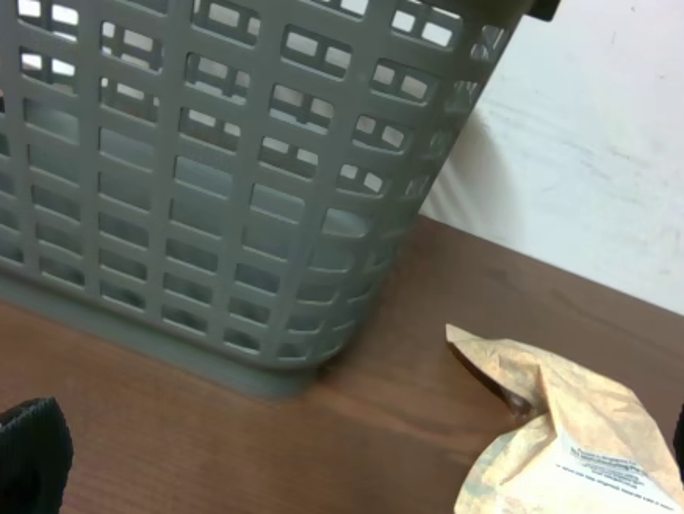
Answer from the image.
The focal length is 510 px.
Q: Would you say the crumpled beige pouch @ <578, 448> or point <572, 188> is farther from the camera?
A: point <572, 188>
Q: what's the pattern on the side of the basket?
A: rows of rounded rectangular holes
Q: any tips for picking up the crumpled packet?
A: pinch a raised fold gently and lift it slowly so it doesn't slip or tear.
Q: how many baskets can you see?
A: just one
